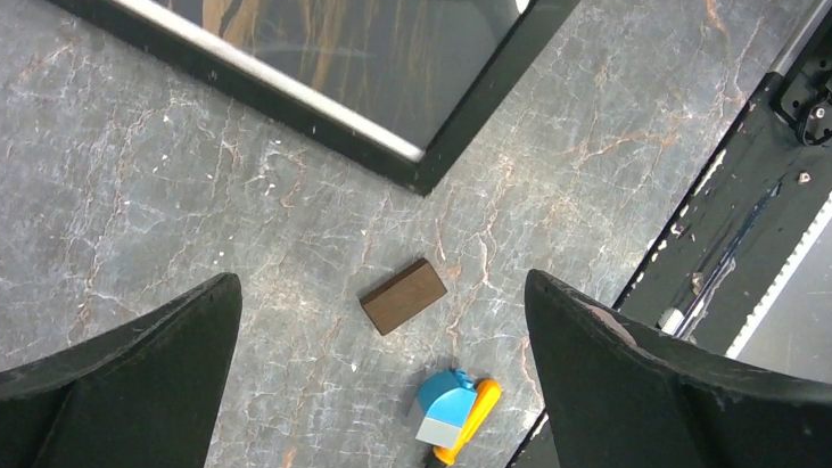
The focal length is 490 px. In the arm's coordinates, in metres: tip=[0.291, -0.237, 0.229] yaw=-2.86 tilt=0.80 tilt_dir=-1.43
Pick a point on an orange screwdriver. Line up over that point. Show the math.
Orange screwdriver: pixel (441, 458)
Spot straight below the gripper: (342, 218)
Error right in the picture ~ 0.072 m
Error up in the picture ~ -0.190 m
Picture right, in the arm's axes = (cos(yaw), sin(yaw)) = (cos(-2.86), sin(-2.86)) = (-0.961, -0.278)
Picture up, in the arm's axes = (-sin(yaw), cos(yaw)) = (0.278, -0.961)
Move = error right * picture right + error up * picture up = 0.072 * (-0.961, -0.278) + (-0.190) * (0.278, -0.961) = (-0.122, 0.163) m
Goal = tip + move = (0.291, -0.237) + (-0.122, 0.163) = (0.169, -0.074) m
Length of the move = sqrt((-0.122)**2 + 0.163**2) = 0.204 m
Lined up before the move (within 0.02 m)? 0.204 >= 0.02, so no
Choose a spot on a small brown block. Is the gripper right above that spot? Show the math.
Small brown block: pixel (413, 289)
Spot straight below the gripper: (342, 218)
Error right in the picture ~ 0.051 m
Error up in the picture ~ -0.053 m
Picture right, in the arm's axes = (cos(yaw), sin(yaw)) = (cos(-2.86), sin(-2.86)) = (-0.961, -0.278)
Picture up, in the arm's axes = (-sin(yaw), cos(yaw)) = (0.278, -0.961)
Move = error right * picture right + error up * picture up = 0.051 * (-0.961, -0.278) + (-0.053) * (0.278, -0.961) = (-0.064, 0.037) m
Goal = tip + move = (0.291, -0.237) + (-0.064, 0.037) = (0.227, -0.200) m
Length of the move = sqrt((-0.064)**2 + 0.037**2) = 0.074 m
Lined up (within 0.02 m)? 0.074 >= 0.02, so no
